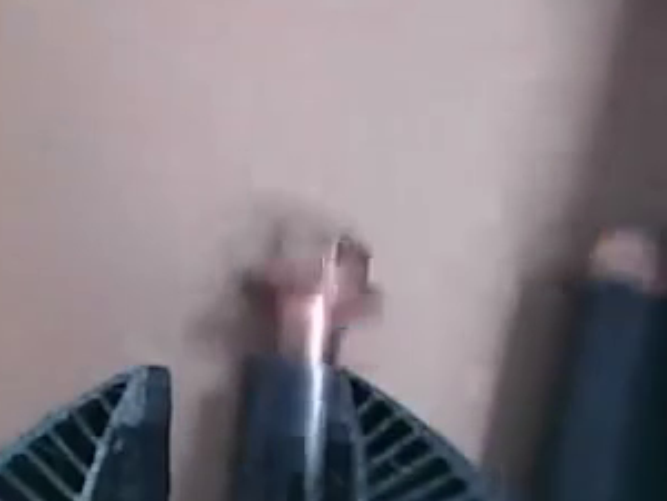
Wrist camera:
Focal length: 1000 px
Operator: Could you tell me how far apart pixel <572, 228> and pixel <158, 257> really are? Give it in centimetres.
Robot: 7.3
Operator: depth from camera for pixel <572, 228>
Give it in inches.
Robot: 7.1
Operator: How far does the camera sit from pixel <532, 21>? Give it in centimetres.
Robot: 19.1
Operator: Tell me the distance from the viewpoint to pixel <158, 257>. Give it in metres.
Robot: 0.181
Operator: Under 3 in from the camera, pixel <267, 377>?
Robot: No.
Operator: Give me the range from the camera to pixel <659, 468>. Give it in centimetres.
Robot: 15.7
